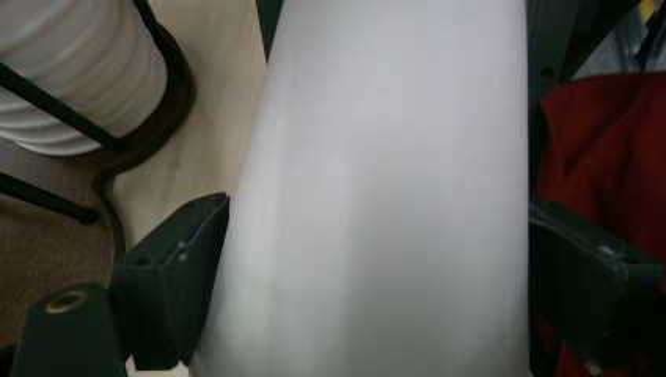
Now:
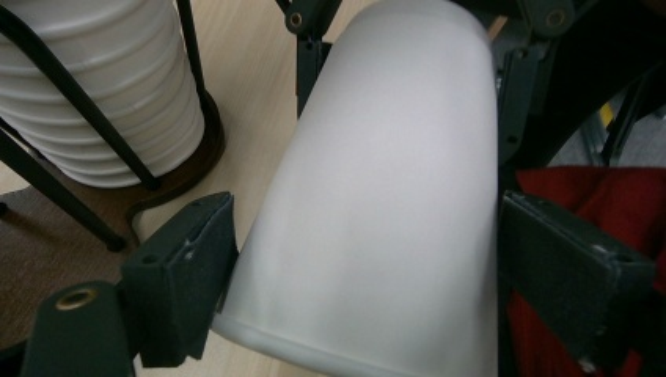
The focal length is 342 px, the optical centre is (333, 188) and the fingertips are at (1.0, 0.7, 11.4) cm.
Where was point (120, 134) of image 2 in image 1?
[54, 96]
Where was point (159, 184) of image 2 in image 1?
[125, 146]
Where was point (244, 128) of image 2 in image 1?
[215, 68]
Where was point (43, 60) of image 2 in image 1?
out of view
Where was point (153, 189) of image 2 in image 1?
[119, 152]
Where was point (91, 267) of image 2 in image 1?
[66, 243]
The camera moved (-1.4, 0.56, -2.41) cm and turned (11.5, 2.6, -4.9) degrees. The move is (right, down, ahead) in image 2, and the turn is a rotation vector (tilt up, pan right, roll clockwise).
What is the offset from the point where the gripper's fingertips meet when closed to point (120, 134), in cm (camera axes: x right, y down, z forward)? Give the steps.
Same point in image 1: (54, 96)
Lens distortion: small
Corrected for the turn = (54, 96) rotated by (-11.5, -2.6, 4.9) degrees = (45, 141)
Parallax in x = 45 - 120 = -75 px
Pixels from centre = 45 - 333 = -288 px
Depth = (focal length * move right - pixels from centre * move ahead) / parallax = (342 * (-1.4) - (-288) * (-2.41)) / (-75) = (-478.8 - 694.08) / (-75) = -1172.88 / (-75) = 15.6 cm
Right of the camera = (x - centre x) * depth / focal length = (120 - 333) * 15.6 / 342 = -9.7 cm
Down from the camera = (y - centre y) * depth / focal length = (134 - 188) * 15.6 / 342 = -2.5 cm
Offset = (right, down, depth) - fingertips = (-9.7, -2.5, 15.6) - (1.0, 0.7, 11.4) = (-10.7, -3.2, 4.2) cm
Would closing now pinch that exact spot? no
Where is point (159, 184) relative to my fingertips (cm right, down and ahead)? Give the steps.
Same point in image 1: (125, 146)
Lens distortion: small
Corrected for the turn = (125, 146) rotated by (-11.5, -2.6, 4.9) degrees = (107, 196)
Parallax in x = 107 - 159 = -52 px
Pixels from centre = 107 - 333 = -226 px
Depth = (focal length * move right - pixels from centre * move ahead) / parallax = (342 * (-1.4) - (-226) * (-2.41)) / (-52) = (-478.8 - 544.66) / (-52) = -1023.46 / (-52) = 19.7 cm
Right of the camera = (x - centre x) * depth / focal length = (159 - 333) * 19.7 / 342 = -10.0 cm
Down from the camera = (y - centre y) * depth / focal length = (184 - 188) * 19.7 / 342 = -0.2 cm
Offset = (right, down, depth) - fingertips = (-10.0, -0.2, 19.7) - (1.0, 0.7, 11.4) = (-11.0, -0.9, 8.3) cm
Would closing now pinch that exact spot? no
